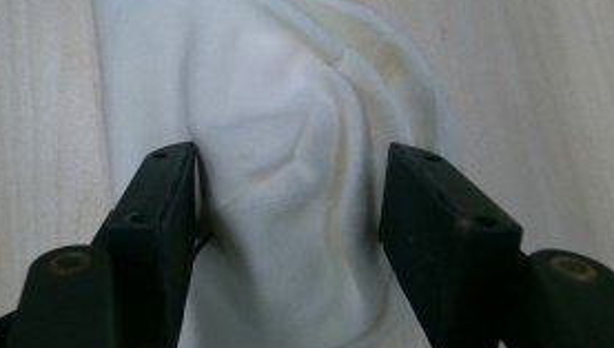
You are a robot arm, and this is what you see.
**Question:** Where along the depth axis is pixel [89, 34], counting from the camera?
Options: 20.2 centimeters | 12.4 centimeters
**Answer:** 12.4 centimeters

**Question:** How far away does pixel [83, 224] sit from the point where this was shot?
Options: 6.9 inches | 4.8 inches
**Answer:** 4.8 inches

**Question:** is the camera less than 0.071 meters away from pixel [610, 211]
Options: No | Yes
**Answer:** No

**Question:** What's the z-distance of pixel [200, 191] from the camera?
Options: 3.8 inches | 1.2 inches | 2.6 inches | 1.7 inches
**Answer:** 3.8 inches

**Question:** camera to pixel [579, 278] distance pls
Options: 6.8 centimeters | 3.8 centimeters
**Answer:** 6.8 centimeters

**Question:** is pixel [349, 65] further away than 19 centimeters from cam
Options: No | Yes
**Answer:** No

